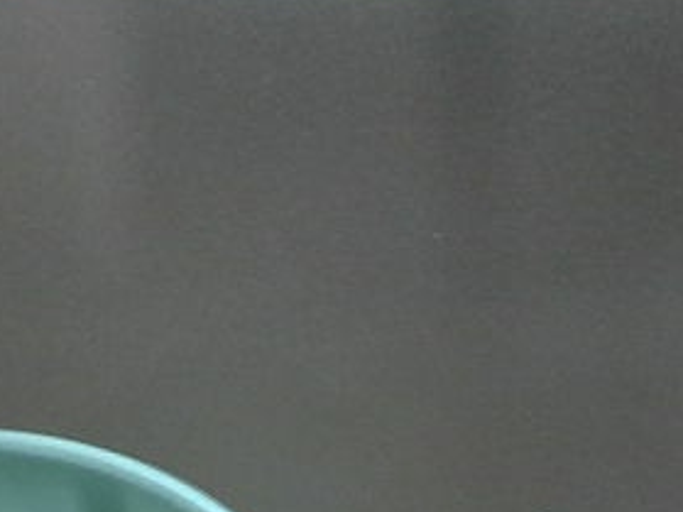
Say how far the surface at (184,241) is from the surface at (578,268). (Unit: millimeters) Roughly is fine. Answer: 78 millimeters
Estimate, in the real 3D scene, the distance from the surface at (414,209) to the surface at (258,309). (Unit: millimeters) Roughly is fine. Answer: 37 millimeters
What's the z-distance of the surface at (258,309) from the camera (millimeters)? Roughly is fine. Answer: 225 millimeters
